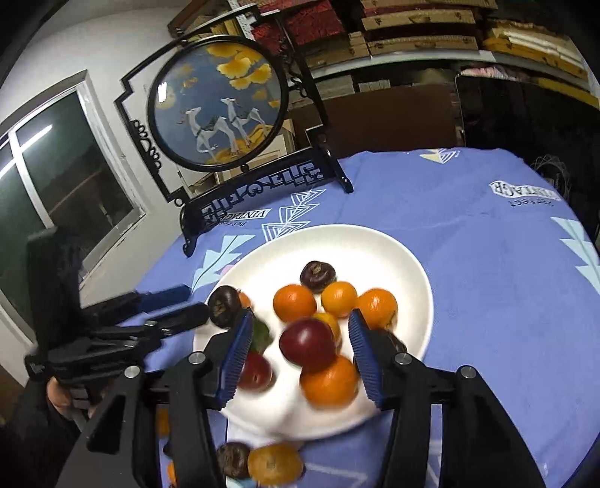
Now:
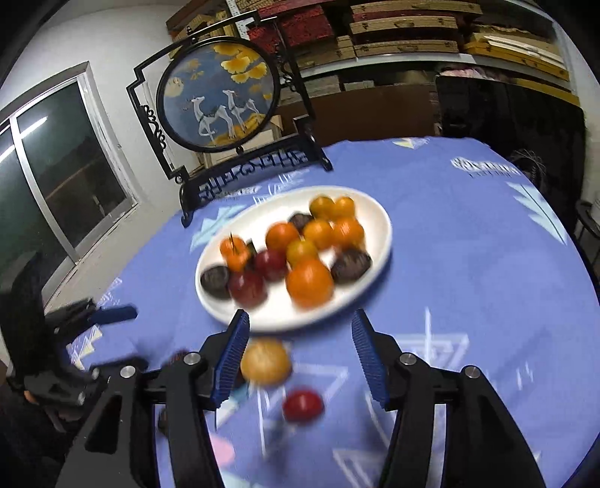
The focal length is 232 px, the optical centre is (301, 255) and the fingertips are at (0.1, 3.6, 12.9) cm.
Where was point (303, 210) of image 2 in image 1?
[320, 257]
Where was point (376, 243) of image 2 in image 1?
[413, 318]
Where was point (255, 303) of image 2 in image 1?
[260, 389]
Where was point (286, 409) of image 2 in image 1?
out of view
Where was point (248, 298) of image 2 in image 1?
[252, 384]
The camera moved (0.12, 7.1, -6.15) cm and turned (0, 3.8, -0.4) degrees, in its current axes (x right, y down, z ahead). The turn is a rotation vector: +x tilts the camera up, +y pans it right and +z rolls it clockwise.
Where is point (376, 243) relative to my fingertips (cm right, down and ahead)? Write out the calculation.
In image 1: (413, 318)
Lens distortion: too large to triangulate
Estimated depth ≈ 25.3 cm
Right of the camera ≈ 8.5 cm
Down from the camera ≈ -1.5 cm
Offset = (right, down, depth) - fingertips = (8.5, -1.5, 25.3) - (0.1, 3.6, 12.9) = (8.4, -5.1, 12.4) cm
Would closing now pinch that exact spot? no
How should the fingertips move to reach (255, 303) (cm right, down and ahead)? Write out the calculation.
In image 1: (260, 389)
Lens distortion: too large to triangulate
Estimated depth ≈ 24.7 cm
Right of the camera ≈ -5.1 cm
Down from the camera ≈ 5.3 cm
Offset = (right, down, depth) - fingertips = (-5.1, 5.3, 24.7) - (0.1, 3.6, 12.9) = (-5.2, 1.7, 11.8) cm
Would closing now pinch that exact spot? no
